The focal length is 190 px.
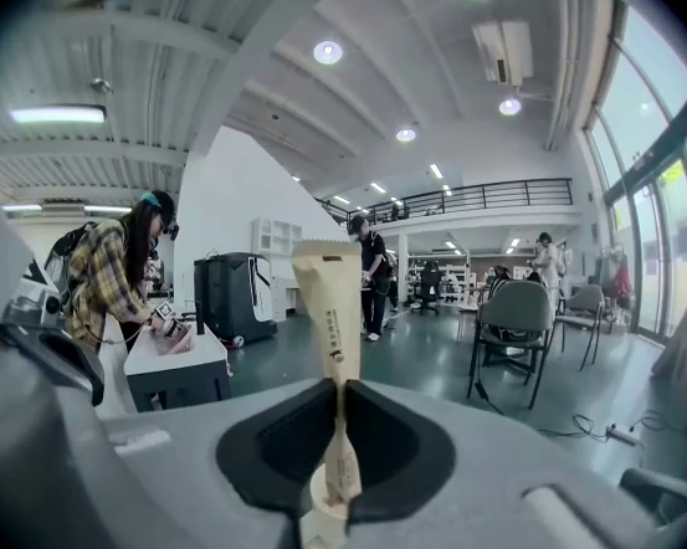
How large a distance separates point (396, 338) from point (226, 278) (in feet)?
7.24

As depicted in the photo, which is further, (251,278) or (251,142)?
(251,142)

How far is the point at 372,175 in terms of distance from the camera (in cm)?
688.8

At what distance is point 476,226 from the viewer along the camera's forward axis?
4720 mm

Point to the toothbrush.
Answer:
(332, 326)

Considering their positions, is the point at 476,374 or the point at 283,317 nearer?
the point at 476,374

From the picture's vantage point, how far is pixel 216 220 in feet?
8.64

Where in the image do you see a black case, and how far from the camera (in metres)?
(230, 294), 1.825 metres

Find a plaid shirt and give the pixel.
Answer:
(118,285)

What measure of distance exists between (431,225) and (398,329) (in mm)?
4120

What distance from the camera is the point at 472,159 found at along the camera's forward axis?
15.444ft

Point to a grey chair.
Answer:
[518, 316]

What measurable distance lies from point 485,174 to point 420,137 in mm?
2564

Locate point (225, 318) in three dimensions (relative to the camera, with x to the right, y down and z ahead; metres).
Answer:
(-1.289, 0.468, 1.811)

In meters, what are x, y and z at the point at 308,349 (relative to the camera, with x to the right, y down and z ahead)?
(-0.389, 0.835, 1.967)

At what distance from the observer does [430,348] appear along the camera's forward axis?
1965 mm

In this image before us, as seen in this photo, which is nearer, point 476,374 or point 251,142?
point 476,374

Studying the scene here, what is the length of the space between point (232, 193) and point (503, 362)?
436.1 centimetres

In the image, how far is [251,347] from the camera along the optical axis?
1.92 m

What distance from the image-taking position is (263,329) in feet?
7.01

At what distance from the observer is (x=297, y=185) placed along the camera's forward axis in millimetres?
4048
